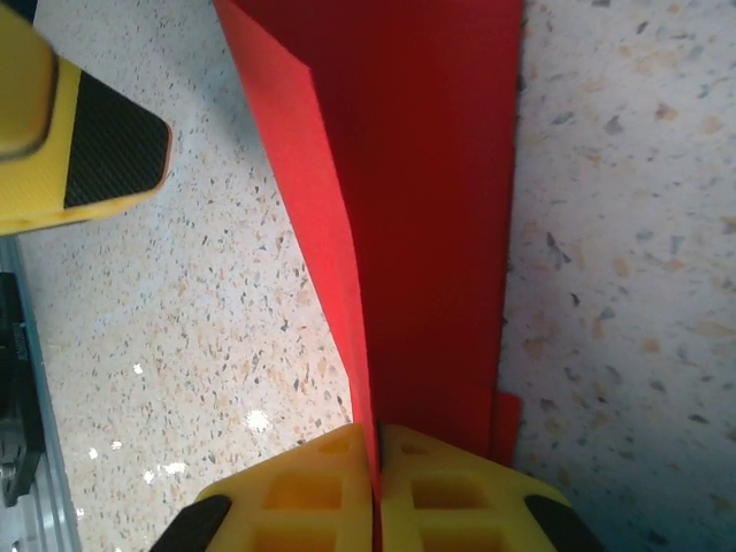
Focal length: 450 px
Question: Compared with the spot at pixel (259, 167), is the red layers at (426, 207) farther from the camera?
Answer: no

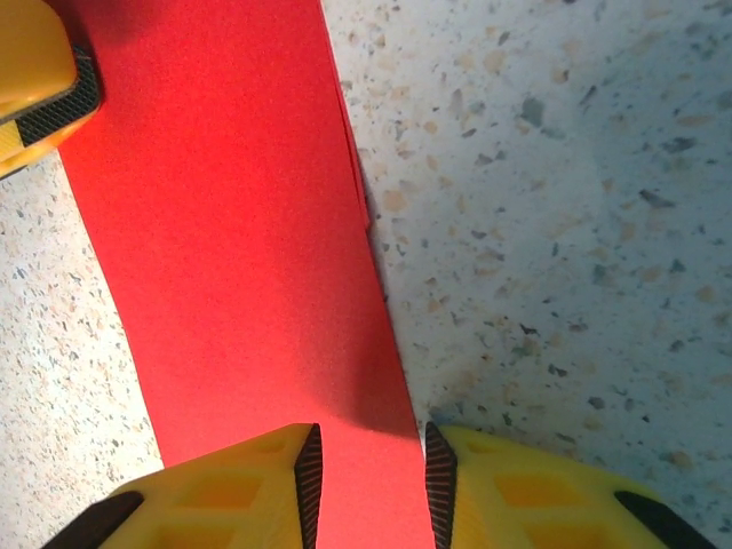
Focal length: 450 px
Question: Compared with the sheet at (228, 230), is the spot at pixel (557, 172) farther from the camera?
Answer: no

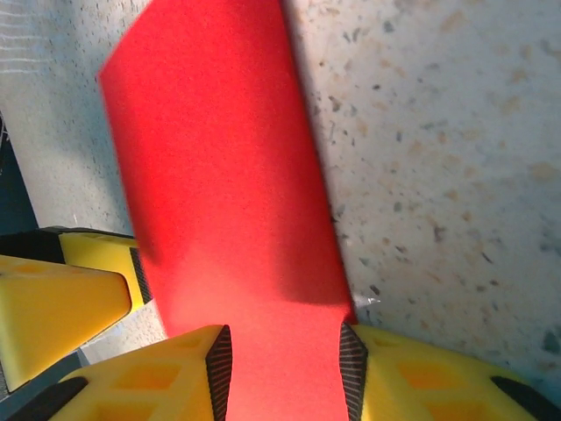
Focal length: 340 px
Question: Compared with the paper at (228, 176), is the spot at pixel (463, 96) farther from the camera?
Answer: no

